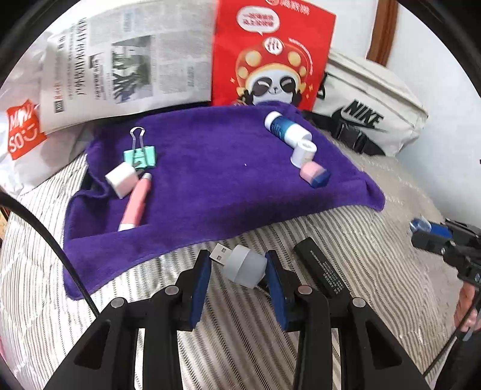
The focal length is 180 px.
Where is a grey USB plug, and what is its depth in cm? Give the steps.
Location: (242, 264)
Opposite edges: (212, 252), (264, 275)
Size in pixels = √((264 − 212)² + (275 − 252)²) = 57 px
Actual size ≈ 3.6 cm
Distance = focal length × actual size ÷ size in pixels = 180 × 3.6 ÷ 57 = 11.4 cm
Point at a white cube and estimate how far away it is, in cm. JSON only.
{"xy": [122, 180], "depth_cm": 16.6}
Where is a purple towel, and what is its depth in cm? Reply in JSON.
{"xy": [210, 186], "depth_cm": 20.2}
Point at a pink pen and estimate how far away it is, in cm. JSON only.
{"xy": [135, 204], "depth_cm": 16.0}
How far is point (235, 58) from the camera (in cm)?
22.4
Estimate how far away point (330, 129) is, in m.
0.337
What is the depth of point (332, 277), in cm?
14.0
